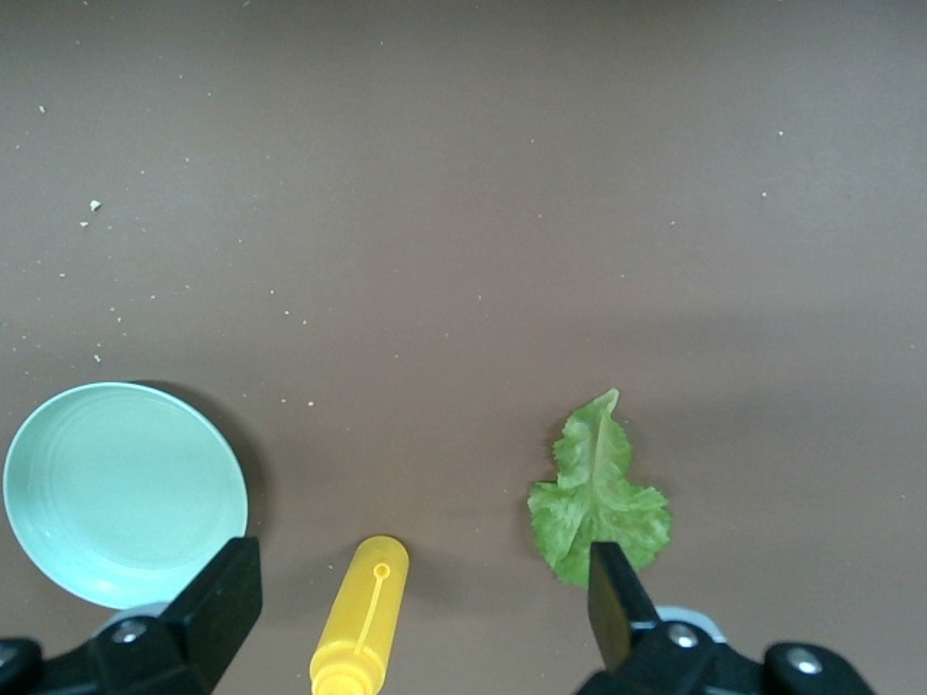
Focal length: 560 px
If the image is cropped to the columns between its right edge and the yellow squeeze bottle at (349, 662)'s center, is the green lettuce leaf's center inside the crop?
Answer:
Yes
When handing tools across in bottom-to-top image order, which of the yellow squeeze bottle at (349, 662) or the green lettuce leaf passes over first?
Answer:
The yellow squeeze bottle
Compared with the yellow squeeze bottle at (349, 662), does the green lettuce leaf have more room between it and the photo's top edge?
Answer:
No
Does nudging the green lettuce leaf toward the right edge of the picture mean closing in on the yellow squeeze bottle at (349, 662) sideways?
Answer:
No
